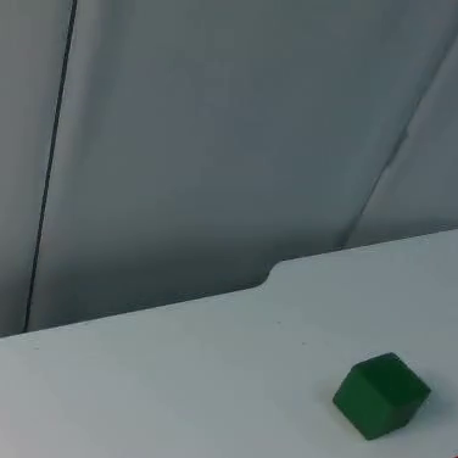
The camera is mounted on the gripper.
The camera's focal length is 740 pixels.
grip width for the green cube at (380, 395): 7 cm.
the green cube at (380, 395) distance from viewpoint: 64 cm.
